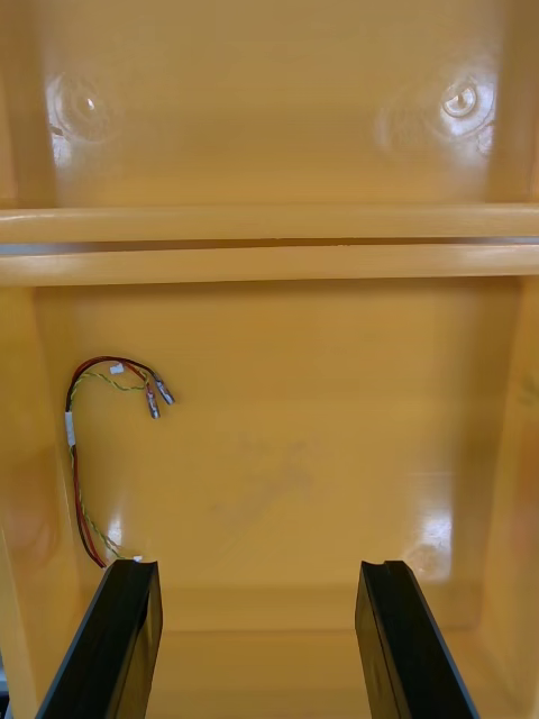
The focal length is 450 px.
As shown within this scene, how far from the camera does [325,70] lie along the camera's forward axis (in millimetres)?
242

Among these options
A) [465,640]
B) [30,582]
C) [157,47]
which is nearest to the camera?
[157,47]

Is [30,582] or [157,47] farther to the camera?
[30,582]

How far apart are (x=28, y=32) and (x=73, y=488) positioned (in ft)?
0.900

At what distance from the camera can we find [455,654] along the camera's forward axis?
323 millimetres

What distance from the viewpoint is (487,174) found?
10.10 inches

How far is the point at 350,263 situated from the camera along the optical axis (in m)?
0.204

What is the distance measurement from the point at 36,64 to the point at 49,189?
6.5 cm

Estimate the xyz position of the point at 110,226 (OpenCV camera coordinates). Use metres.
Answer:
(-0.068, -0.061, 0.202)

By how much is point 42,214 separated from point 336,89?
0.559ft

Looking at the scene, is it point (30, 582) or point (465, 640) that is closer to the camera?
point (30, 582)

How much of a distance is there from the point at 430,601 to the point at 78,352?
12.25 inches

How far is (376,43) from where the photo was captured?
0.782 ft

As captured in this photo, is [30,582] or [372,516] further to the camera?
[372,516]

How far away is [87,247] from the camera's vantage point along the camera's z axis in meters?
0.204

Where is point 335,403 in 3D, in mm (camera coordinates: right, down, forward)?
(49, 29, 291)

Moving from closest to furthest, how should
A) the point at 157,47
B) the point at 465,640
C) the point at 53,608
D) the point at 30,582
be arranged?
the point at 157,47
the point at 30,582
the point at 53,608
the point at 465,640

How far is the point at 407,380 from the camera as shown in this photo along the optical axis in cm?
28.7

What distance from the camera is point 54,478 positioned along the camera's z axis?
0.970 feet

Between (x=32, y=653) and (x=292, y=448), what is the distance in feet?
0.675

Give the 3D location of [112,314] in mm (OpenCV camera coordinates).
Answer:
(-91, -28, 275)

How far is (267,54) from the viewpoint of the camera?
239mm

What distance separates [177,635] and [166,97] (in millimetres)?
366
